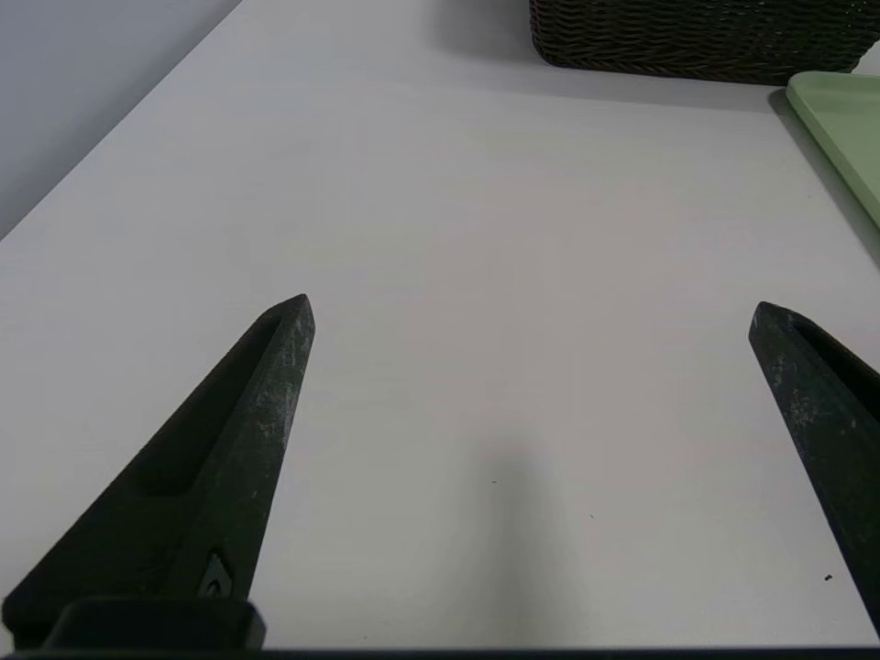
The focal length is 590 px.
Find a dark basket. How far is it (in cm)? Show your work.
Location: (719, 39)
Edge pixels: (533, 42), (874, 42)
Span in the image = 874 - 533 = 341 px
Real span ≈ 23.4 cm
Distance = focal length · real span / span in the image = 590 · 23.4 / 341 = 40.5 cm
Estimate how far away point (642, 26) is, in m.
0.403
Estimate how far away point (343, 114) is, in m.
0.369
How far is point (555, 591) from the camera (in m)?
0.172
